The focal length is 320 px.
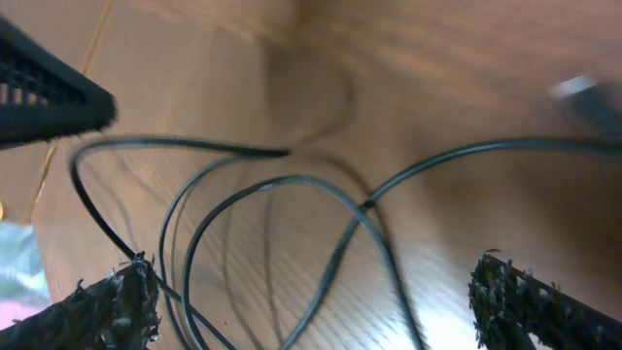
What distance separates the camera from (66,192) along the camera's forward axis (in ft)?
1.673

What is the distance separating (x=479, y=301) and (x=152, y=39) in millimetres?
473

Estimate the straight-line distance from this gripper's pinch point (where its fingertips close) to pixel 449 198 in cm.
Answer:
9.7

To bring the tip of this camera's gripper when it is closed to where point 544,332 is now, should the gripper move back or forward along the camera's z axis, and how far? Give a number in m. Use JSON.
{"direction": "back", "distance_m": 0.032}

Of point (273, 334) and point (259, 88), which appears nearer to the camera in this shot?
point (273, 334)

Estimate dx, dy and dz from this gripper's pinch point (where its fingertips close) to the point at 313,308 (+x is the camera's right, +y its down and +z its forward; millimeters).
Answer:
(3, 47, 97)

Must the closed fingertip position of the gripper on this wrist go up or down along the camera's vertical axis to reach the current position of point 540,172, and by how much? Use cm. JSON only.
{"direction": "up", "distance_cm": 3.5}

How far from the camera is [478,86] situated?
15.8 cm

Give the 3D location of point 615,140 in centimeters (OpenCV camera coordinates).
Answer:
(12.2, -1.3, 12.4)

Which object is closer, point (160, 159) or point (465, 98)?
point (465, 98)

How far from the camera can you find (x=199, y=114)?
0.311m

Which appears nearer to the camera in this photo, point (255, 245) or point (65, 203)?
point (255, 245)

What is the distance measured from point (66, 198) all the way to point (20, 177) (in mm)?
176

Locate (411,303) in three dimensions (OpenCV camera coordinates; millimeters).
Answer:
(52, 66, 158)

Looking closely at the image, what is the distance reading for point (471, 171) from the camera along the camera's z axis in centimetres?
15.3

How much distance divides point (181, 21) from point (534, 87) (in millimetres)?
375

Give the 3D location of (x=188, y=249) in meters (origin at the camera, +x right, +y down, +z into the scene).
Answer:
(-0.107, 0.067, 0.280)

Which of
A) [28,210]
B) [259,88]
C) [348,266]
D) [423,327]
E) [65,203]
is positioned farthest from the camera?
[28,210]

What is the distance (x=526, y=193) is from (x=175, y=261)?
0.275m

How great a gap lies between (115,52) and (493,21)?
21.11 inches

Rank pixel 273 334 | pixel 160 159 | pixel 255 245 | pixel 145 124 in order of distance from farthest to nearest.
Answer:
pixel 145 124 > pixel 160 159 > pixel 255 245 > pixel 273 334

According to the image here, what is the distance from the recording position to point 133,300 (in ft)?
0.274

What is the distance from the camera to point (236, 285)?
0.235 m

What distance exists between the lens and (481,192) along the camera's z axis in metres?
0.149

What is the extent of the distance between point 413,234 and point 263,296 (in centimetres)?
11.4

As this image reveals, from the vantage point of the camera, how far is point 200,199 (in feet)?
0.927

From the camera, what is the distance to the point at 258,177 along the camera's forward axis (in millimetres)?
243
